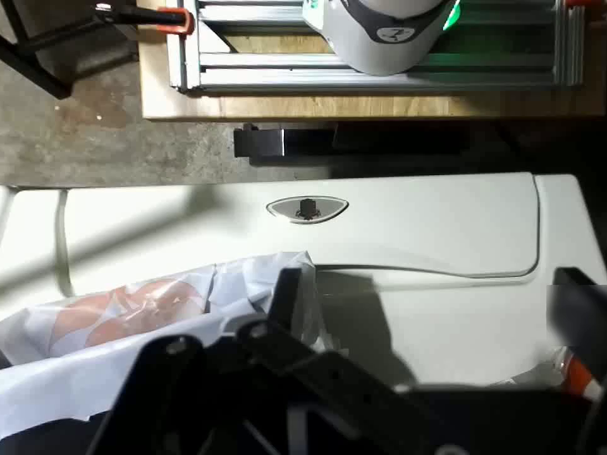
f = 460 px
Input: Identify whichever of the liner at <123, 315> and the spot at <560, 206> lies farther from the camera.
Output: The spot at <560, 206> is further.
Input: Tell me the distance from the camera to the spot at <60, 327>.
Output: 0.422 metres, roughly.
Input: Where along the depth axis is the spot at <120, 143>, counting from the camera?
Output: Its depth is about 1.419 metres.
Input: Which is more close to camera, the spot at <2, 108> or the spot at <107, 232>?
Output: The spot at <107, 232> is nearer the lens.
